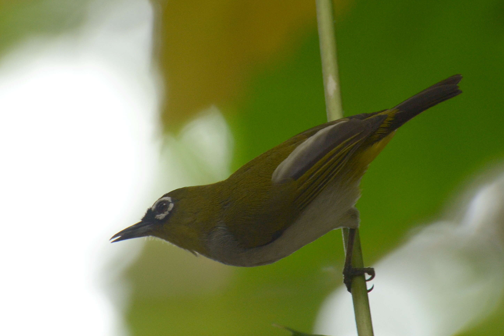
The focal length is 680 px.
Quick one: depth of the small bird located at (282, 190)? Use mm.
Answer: Roughly 197 mm from the viewpoint.
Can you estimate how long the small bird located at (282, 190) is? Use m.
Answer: 0.11 m.
